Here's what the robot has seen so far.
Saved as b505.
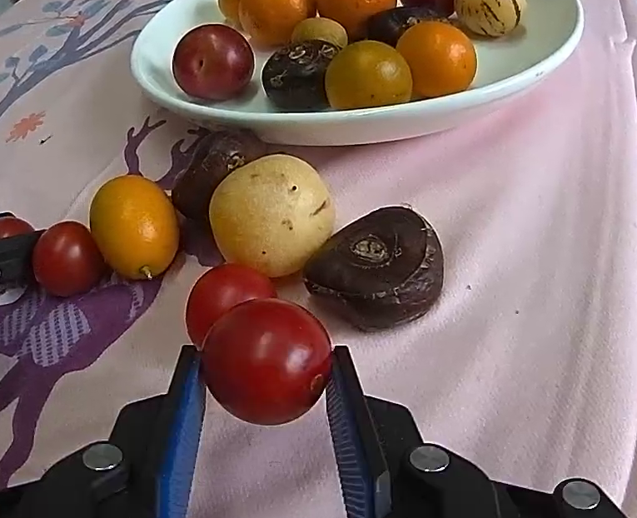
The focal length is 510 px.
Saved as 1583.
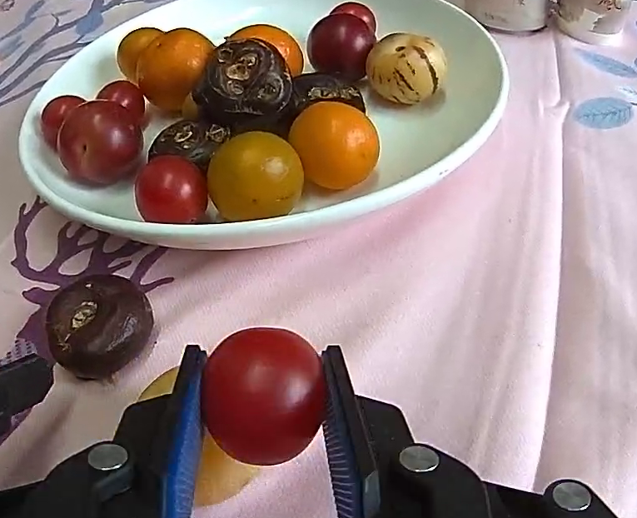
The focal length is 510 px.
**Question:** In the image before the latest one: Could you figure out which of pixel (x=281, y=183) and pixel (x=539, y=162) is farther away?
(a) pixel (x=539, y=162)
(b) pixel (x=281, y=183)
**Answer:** a

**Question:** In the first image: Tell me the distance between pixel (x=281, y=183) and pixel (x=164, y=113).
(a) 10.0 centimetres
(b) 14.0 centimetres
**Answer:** b

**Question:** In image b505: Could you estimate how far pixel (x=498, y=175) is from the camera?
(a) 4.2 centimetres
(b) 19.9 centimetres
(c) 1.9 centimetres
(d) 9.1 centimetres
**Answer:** b

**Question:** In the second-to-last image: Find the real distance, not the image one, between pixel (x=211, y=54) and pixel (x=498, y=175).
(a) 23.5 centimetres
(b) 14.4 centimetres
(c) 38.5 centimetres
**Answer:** b

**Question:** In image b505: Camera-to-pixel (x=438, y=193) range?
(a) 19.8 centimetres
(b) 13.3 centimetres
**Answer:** a

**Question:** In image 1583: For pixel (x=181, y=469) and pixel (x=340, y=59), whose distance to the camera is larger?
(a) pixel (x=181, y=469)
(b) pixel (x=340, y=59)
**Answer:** b

